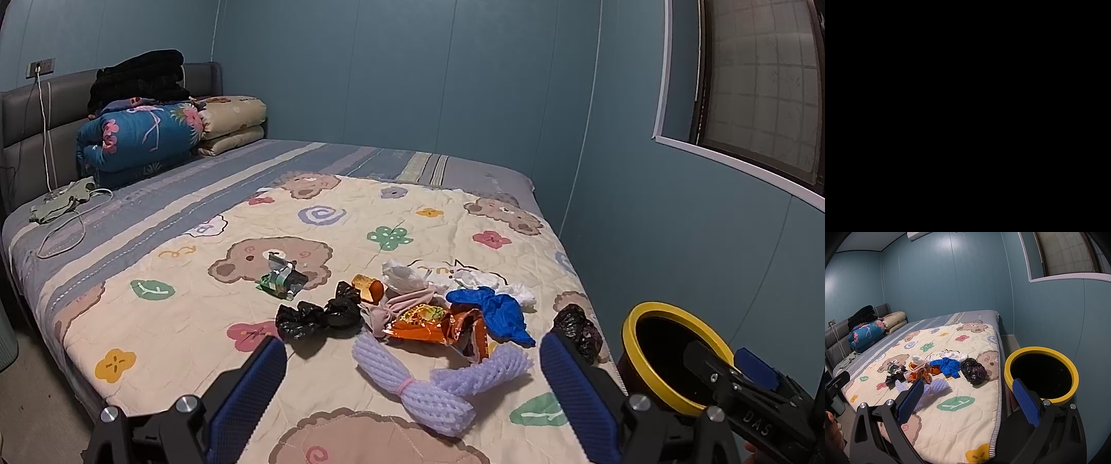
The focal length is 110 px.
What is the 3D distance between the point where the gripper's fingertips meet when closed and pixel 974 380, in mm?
191

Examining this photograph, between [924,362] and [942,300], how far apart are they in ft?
5.296

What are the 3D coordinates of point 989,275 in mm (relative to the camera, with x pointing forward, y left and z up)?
(1435, -331, 1142)

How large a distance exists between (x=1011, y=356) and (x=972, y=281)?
1.595 meters

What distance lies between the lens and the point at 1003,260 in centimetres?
125.4

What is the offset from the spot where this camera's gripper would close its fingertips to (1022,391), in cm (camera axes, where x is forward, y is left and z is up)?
(-4.1, -4.9, -0.5)

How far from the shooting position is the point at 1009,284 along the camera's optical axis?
1.443 metres

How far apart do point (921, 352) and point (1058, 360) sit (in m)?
0.696

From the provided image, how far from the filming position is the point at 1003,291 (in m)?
1.519

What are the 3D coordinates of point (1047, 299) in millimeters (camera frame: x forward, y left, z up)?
(510, -504, 311)

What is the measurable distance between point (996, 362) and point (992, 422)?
0.252m

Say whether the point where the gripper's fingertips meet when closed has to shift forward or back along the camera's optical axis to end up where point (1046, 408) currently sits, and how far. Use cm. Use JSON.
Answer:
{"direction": "back", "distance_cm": 7.4}

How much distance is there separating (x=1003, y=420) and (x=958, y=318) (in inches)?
51.55

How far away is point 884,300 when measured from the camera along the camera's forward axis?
1916 millimetres

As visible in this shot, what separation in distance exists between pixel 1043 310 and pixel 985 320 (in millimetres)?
591

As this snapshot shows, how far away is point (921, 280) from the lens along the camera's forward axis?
1625 mm

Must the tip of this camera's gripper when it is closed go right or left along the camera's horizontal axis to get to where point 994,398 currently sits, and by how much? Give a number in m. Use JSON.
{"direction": "right", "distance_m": 0.069}

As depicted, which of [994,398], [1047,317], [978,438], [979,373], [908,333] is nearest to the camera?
[978,438]

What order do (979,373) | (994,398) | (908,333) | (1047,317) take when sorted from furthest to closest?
(908,333)
(1047,317)
(979,373)
(994,398)

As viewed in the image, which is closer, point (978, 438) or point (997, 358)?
point (978, 438)

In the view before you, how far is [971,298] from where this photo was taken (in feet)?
5.489

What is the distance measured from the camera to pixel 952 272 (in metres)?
1.498

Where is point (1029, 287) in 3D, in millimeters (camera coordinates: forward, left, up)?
(794, -561, 559)

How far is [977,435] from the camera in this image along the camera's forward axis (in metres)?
0.181

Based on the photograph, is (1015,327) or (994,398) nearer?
(994,398)

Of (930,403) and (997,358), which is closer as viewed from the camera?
(930,403)

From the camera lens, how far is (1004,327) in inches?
71.17
